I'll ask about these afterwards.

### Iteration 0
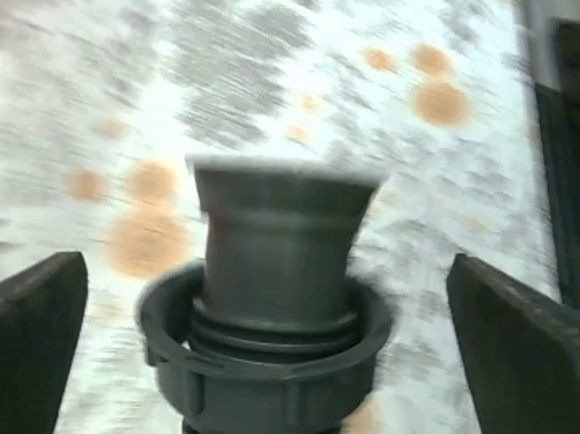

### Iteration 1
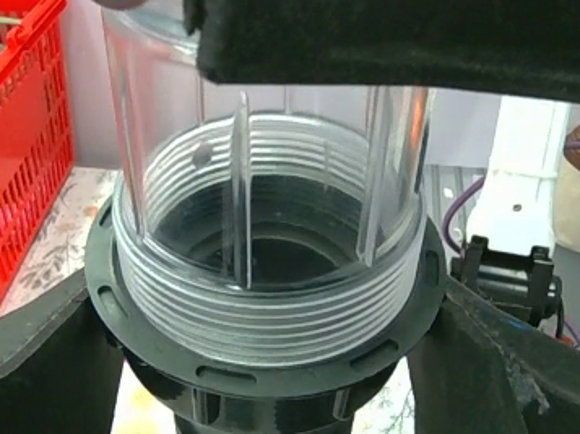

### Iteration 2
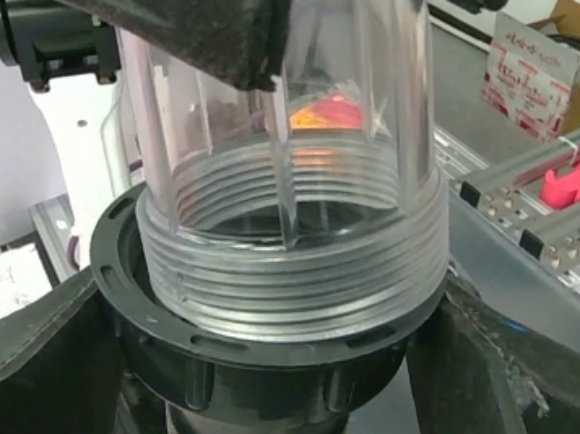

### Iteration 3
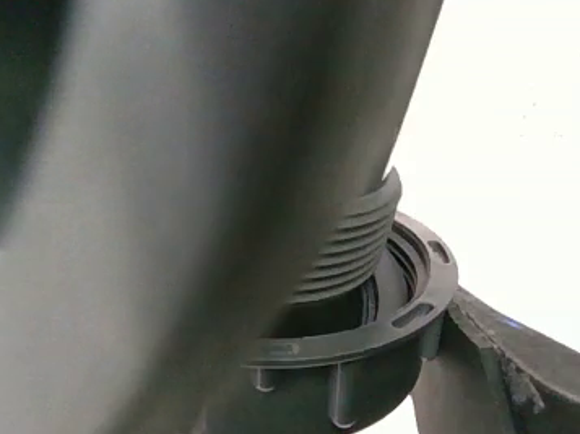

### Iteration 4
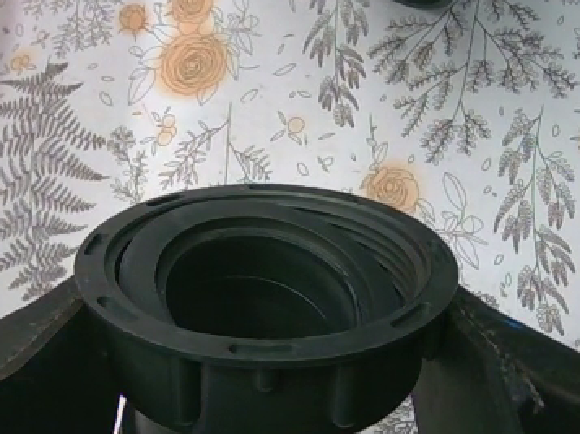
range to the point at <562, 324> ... 29 centimetres.
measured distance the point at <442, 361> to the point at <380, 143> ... 23 centimetres.
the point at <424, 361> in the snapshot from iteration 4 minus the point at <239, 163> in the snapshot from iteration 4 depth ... -23 centimetres.
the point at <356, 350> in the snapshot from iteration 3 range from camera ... 10 centimetres.
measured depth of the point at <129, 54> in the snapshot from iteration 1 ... 9 centimetres.
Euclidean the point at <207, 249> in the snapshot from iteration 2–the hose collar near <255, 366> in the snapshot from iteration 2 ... 2 centimetres.
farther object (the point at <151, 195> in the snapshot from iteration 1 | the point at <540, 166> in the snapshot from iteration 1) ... The point at <540, 166> in the snapshot from iteration 1.
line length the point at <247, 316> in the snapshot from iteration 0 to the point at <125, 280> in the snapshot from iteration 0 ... 20 centimetres.
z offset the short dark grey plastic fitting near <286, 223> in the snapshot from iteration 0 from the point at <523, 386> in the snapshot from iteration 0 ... 5 centimetres.
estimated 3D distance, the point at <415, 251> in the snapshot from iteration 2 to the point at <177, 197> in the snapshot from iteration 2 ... 4 centimetres.
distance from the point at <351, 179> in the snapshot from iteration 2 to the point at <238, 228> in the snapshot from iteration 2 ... 2 centimetres.
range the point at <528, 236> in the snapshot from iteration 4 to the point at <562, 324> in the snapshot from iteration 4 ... 4 centimetres.
